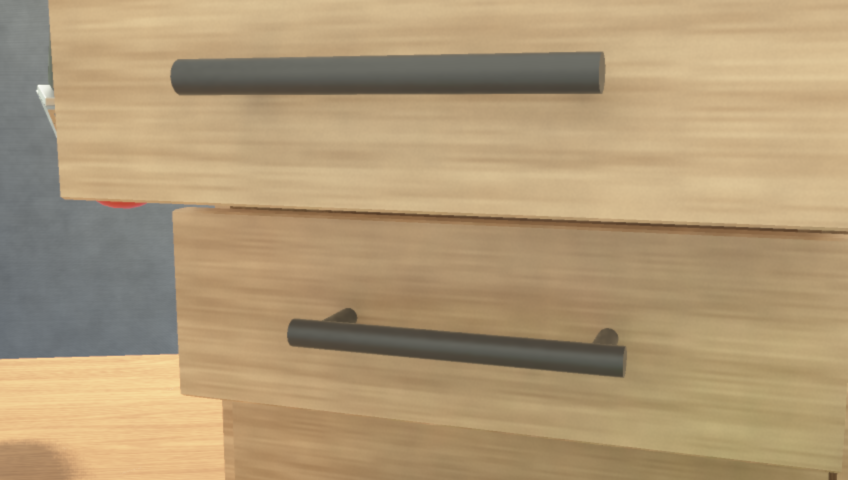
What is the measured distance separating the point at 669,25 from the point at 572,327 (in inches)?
5.21

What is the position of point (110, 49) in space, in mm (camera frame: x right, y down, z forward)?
(-109, -66, 322)

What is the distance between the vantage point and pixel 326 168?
11.87 inches

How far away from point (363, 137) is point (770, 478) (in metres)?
0.224

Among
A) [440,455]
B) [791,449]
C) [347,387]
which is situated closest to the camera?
[791,449]

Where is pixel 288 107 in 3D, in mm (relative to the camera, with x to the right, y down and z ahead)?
(-44, -43, 303)

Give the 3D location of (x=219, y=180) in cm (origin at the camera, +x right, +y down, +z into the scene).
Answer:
(-7.0, -2.0, 31.5)

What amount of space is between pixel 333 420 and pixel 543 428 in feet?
0.398

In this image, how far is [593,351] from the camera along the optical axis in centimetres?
31.7

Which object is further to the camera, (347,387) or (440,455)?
(440,455)

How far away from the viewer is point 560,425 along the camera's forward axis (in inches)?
14.19

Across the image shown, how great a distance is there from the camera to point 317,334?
0.350 metres

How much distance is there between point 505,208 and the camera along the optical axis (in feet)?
0.931

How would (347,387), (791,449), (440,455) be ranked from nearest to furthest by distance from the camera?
(791,449) → (347,387) → (440,455)

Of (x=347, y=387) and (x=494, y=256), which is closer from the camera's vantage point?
(x=494, y=256)

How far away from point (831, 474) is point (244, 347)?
26.1 cm

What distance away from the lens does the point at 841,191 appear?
25.2cm

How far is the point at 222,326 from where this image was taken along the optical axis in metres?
0.405

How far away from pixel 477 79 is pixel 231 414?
289 mm

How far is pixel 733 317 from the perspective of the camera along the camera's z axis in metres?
0.333

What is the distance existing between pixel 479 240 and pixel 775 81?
5.41 inches

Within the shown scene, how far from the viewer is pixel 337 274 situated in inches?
15.06
